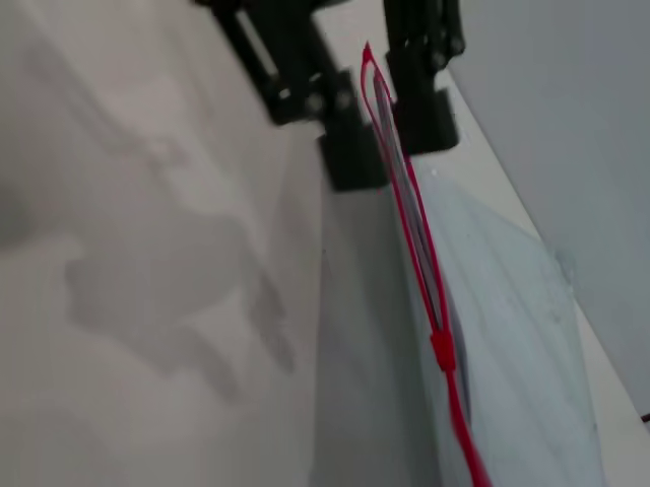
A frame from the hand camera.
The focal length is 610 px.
**How far back from the lens is the spot at (469, 160)? Use millimeters.**
463 mm

**What depth would a depth sensor at the camera report for the spot at (516, 212)? Use millimeters.**
462 mm

**Does the spot at (616, 37) appear closer to the camera than the spot at (491, 15) in this picture? (Y/N)**
Y

